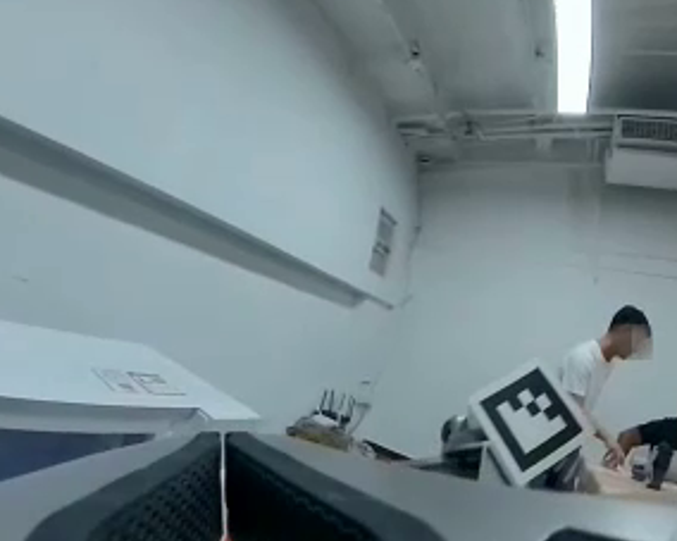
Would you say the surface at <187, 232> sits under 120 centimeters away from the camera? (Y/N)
N
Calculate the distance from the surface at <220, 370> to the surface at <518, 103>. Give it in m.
3.196 meters
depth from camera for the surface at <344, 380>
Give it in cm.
323.1 centimeters
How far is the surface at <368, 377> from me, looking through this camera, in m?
3.509 meters
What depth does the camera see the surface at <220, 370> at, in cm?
191.9 centimeters
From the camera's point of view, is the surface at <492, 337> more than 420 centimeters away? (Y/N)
N
